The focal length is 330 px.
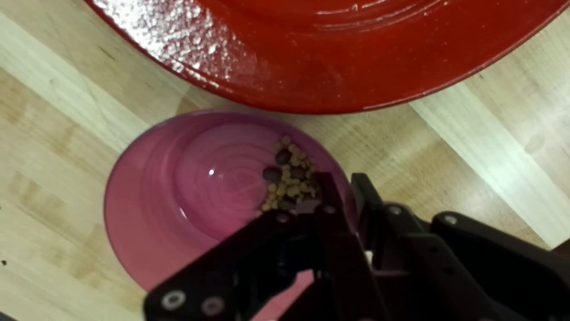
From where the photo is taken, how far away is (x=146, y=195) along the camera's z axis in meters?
0.203

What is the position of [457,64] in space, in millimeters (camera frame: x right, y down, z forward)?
(82, -46, 156)

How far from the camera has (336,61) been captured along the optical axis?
160 millimetres

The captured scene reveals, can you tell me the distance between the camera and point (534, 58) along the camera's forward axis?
176 mm

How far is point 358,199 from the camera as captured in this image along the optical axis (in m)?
0.156

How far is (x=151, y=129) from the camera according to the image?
18.9cm

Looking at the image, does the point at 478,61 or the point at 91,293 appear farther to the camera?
the point at 91,293

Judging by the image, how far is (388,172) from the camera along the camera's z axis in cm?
20.5

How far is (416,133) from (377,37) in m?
0.065

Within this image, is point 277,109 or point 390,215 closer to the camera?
point 390,215

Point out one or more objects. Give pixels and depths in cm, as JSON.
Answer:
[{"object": "red plate", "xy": [312, 75], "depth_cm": 16.1}, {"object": "purple bowl", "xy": [209, 182], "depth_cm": 20.1}]

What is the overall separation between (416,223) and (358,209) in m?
0.039

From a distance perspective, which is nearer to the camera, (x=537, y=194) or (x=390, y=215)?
(x=390, y=215)

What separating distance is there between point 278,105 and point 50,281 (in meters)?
0.222

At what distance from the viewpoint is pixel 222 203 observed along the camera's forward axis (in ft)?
0.681

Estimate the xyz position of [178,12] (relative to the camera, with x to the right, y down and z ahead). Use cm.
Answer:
(-4.9, -6.9, 15.2)

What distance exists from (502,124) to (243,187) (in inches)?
6.23

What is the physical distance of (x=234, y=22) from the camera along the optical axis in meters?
0.156
